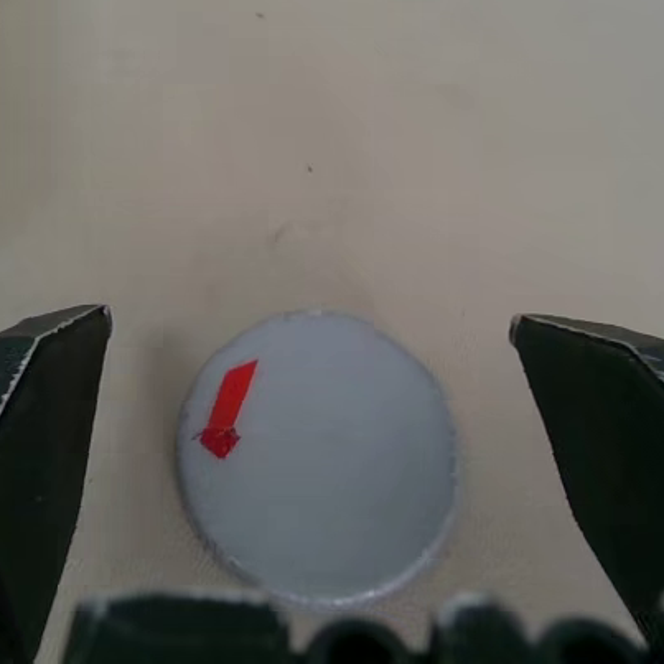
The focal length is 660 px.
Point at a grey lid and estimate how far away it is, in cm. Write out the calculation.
Location: (325, 498)
Edges: (317, 313), (317, 603)
Apparent span = 603 − 313 = 290 px
True span ≈ 4.8 cm
Distance from the camera = focal length × true span / apparent span = 660 × 4.8 / 290 = 10.9 cm
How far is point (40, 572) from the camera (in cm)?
7.1
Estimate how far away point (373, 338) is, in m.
0.118
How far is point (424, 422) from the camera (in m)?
0.110
